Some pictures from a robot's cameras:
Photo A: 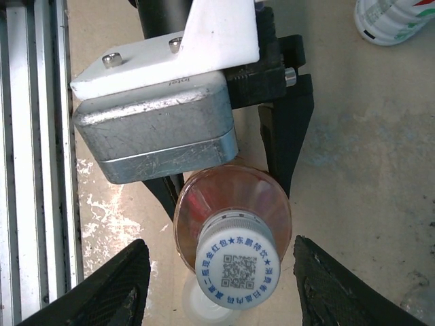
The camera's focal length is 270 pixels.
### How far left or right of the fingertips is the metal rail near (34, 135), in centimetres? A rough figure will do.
Left 20 cm

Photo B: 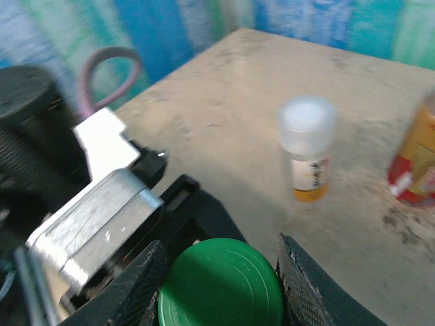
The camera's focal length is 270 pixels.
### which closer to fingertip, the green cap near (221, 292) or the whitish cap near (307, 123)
The green cap

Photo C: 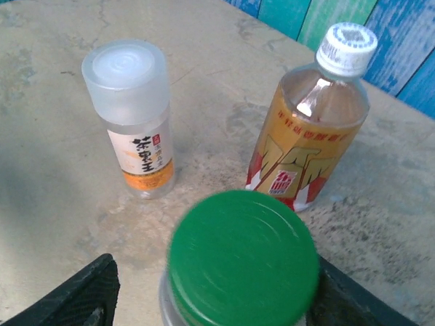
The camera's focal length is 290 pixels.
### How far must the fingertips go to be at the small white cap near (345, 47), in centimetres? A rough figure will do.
14 cm

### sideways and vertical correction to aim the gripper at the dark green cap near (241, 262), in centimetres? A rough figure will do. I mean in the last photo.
Right 1 cm / up 2 cm

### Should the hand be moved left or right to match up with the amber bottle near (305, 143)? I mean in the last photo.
Right

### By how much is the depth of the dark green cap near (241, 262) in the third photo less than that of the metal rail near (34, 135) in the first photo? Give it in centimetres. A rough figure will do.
21 cm

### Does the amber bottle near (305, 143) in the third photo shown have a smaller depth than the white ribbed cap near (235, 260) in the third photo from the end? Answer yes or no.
No

